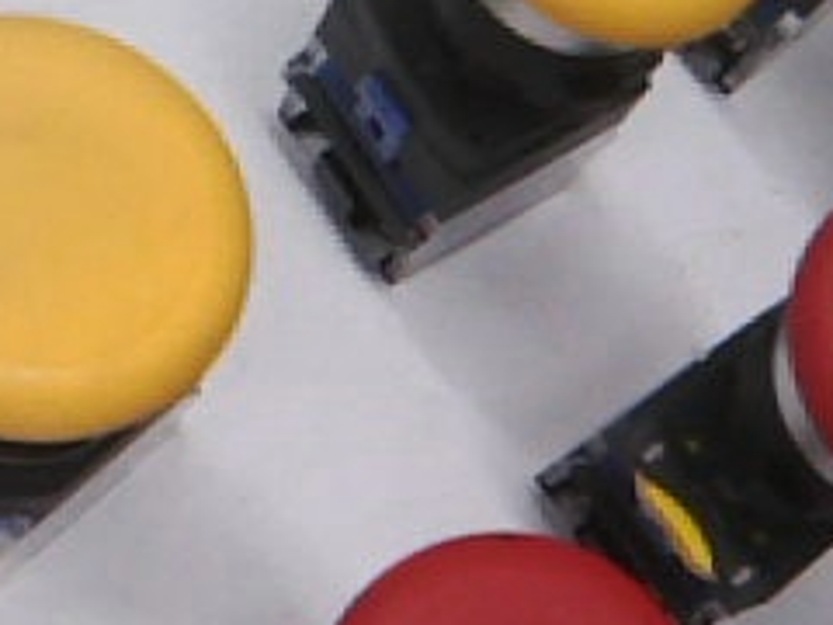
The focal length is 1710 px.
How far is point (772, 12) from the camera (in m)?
0.245
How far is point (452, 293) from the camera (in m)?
0.245
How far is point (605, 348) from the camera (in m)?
0.251
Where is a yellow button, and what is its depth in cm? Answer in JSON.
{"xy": [26, 234], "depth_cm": 14.8}
